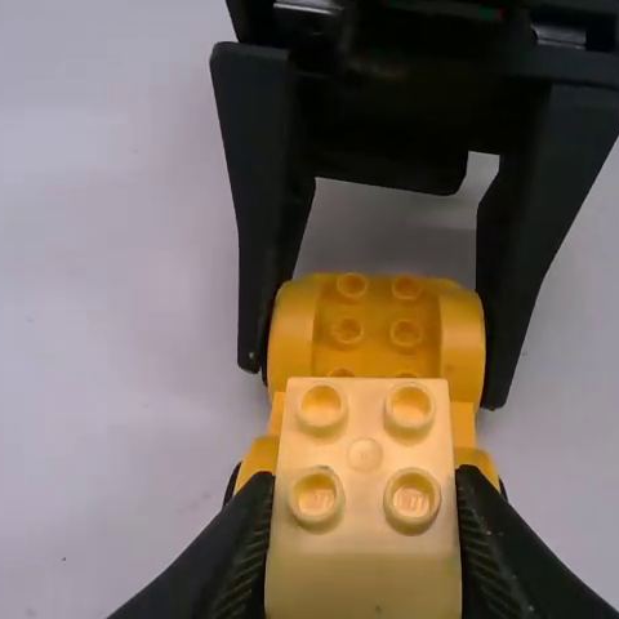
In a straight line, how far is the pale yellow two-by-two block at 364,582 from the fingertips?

0.016 m

